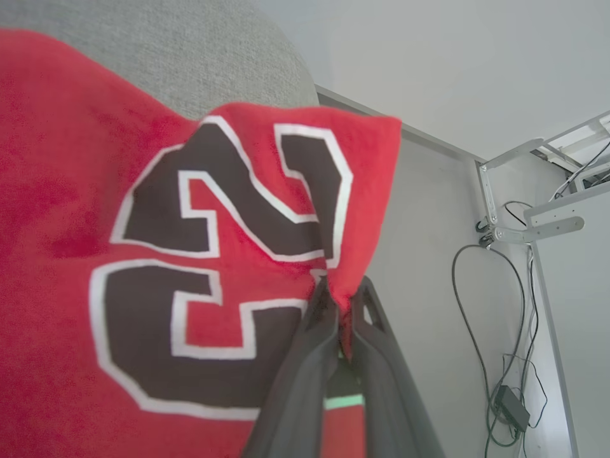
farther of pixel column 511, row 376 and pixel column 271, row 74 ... pixel column 511, row 376
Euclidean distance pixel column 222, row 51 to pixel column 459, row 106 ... 25in
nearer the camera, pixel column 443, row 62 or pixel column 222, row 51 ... pixel column 222, row 51
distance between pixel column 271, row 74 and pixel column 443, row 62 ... 19in
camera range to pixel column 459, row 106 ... 28in
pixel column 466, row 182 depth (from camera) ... 37in
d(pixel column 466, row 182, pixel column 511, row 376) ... 22in
